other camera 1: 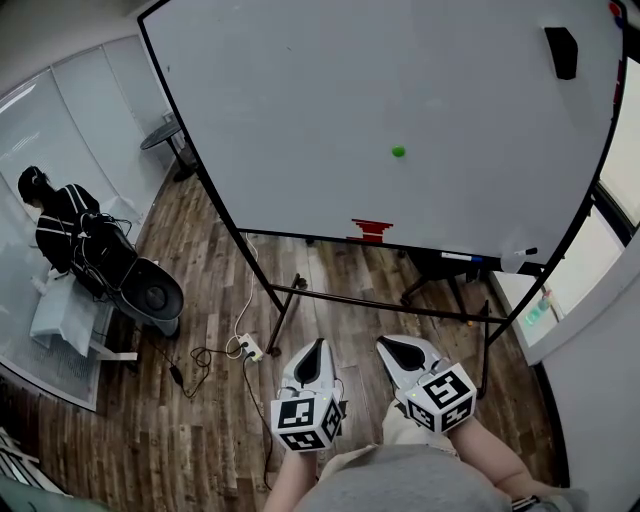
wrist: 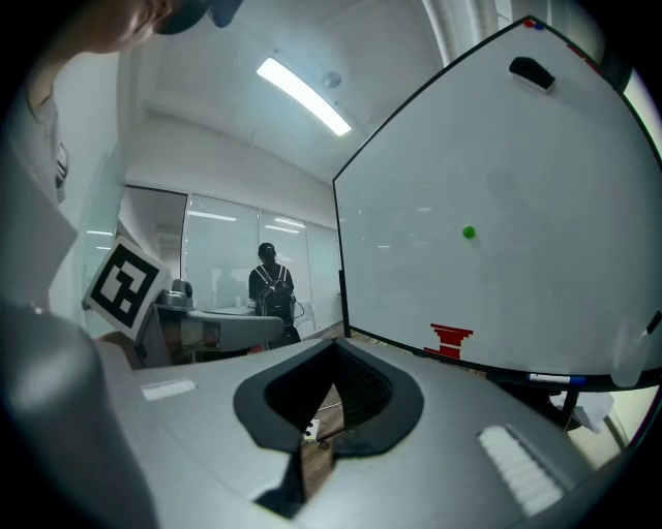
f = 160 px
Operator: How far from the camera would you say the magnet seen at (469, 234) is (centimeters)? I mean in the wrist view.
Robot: Close to 32.0 cm.
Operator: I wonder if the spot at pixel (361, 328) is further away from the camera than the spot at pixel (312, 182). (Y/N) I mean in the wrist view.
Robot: N
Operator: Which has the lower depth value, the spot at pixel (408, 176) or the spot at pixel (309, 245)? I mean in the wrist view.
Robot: Looks like the spot at pixel (408, 176).
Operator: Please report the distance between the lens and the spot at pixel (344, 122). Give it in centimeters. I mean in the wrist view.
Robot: Roughly 132.9 cm.
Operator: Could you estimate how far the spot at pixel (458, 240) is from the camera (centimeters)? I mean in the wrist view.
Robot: Approximately 34.6 cm.
